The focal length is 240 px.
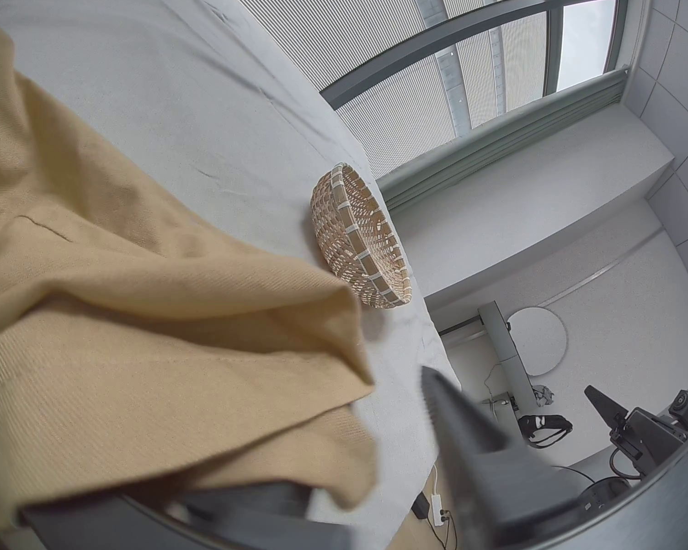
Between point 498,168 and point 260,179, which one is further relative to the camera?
point 498,168

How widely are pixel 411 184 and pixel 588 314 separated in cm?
209.9

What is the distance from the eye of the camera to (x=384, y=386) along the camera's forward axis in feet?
1.17

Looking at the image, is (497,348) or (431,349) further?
(497,348)

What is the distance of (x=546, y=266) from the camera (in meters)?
1.82

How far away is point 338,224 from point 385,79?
3.902 feet

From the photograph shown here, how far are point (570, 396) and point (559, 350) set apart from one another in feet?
1.54

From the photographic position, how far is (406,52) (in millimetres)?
866

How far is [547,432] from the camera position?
4.349 ft

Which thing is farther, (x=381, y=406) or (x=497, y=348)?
(x=497, y=348)

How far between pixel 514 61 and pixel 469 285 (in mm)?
1737

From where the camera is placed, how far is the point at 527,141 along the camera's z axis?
1.39 meters

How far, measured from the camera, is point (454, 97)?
113.4 centimetres

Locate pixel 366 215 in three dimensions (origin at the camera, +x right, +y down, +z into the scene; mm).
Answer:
(52, -139, 539)

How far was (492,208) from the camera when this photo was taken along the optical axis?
5.110ft

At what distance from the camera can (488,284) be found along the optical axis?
6.750 ft

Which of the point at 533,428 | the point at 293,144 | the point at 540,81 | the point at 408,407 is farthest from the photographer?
the point at 533,428

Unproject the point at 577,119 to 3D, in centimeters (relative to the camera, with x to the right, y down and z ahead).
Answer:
(201.6, -131.8, 117.3)

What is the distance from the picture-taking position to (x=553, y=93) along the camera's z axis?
103.2 cm

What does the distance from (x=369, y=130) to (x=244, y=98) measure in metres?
1.17

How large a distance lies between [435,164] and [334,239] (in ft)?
5.04

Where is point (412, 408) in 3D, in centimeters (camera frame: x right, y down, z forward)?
(12.2, 25.5, 40.7)

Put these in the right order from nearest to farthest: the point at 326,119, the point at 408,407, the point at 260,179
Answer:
the point at 260,179, the point at 408,407, the point at 326,119
